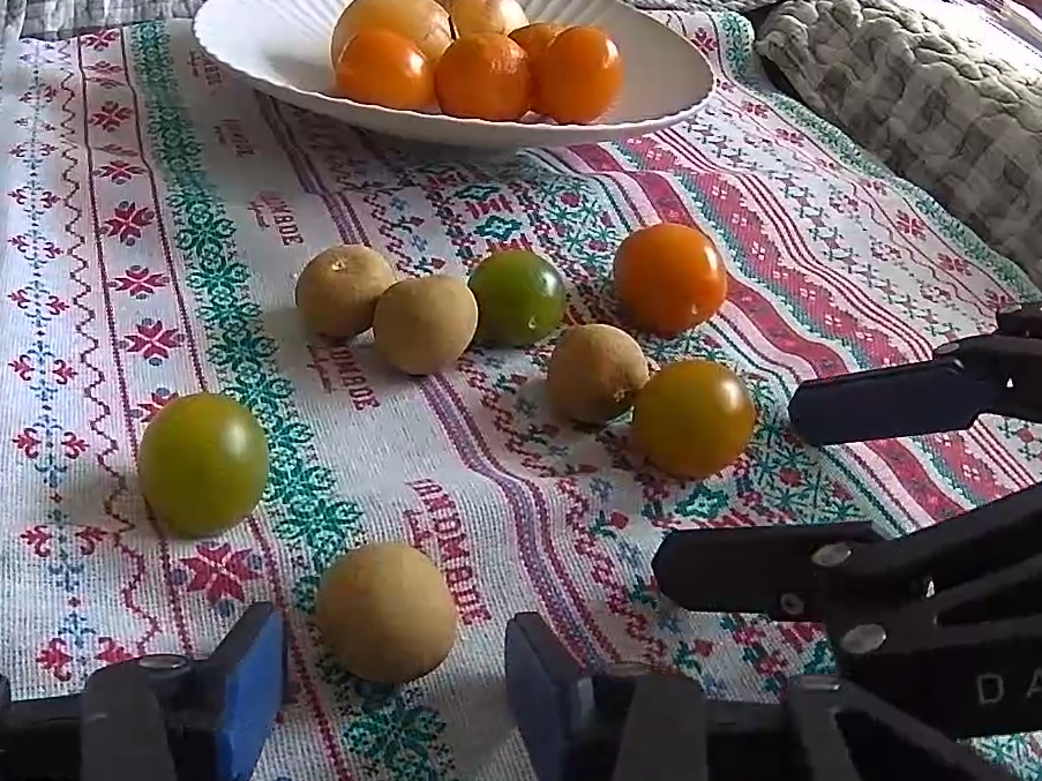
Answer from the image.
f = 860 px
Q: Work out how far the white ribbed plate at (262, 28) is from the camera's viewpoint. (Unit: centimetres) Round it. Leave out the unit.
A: 33
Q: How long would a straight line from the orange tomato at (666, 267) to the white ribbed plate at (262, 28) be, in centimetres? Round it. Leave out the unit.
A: 20
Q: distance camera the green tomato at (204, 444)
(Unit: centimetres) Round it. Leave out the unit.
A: 17
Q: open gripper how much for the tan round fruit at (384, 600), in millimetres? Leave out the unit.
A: 25
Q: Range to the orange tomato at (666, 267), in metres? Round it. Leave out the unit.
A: 0.24
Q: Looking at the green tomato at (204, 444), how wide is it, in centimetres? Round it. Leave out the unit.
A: 3
